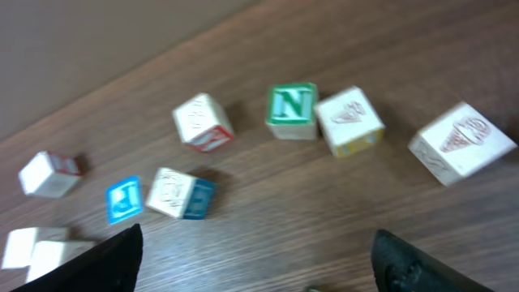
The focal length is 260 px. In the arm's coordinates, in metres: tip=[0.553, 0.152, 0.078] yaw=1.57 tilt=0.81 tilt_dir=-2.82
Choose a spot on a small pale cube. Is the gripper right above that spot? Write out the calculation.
Small pale cube: pixel (200, 118)
Where the gripper would land: (298, 238)
Offset right in the picture ≈ -0.063 m
Offset up in the picture ≈ 0.082 m
Picture right, in the arm's axes = (cos(yaw), sin(yaw)) = (cos(1.57), sin(1.57)) = (0.001, 1.000)
Picture up, in the arm's axes = (-sin(yaw), cos(yaw)) = (-1.000, 0.001)
Move = offset right * picture right + offset up * picture up = -0.063 * (0.001, 1.000) + 0.082 * (-1.000, 0.001) = (-0.082, -0.063) m
Target = tip + move = (0.553, 0.152) + (-0.082, -0.063) = (0.471, 0.089) m
Length of the move = sqrt((-0.082)^2 + (-0.063)^2) = 0.103 m
Lined up (within 0.02 m)? 0.103 >= 0.02, so no
